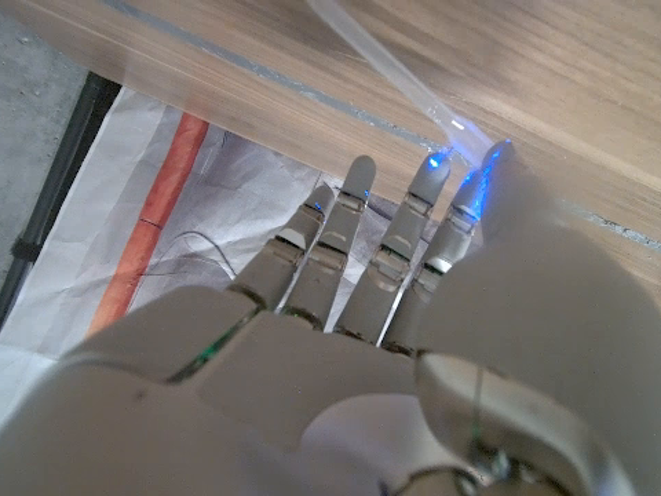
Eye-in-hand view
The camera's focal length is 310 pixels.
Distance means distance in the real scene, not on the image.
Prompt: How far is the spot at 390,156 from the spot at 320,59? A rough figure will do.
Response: 13 cm.

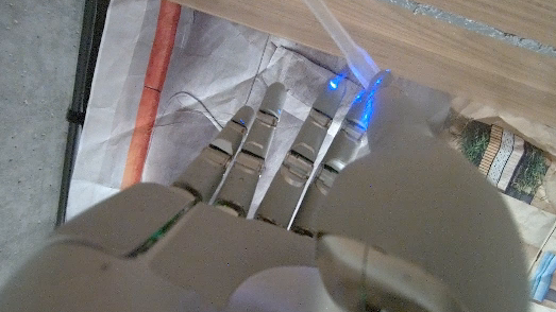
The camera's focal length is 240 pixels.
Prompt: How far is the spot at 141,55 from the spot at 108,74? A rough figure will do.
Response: 8 cm.

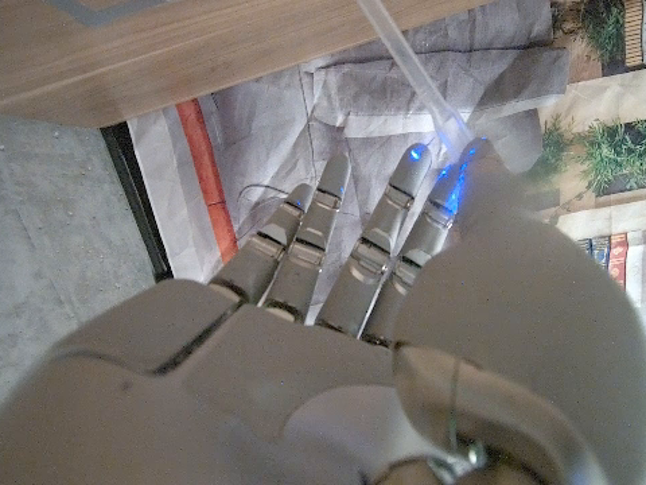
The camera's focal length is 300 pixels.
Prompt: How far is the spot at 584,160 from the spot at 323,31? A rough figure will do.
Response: 48 cm.

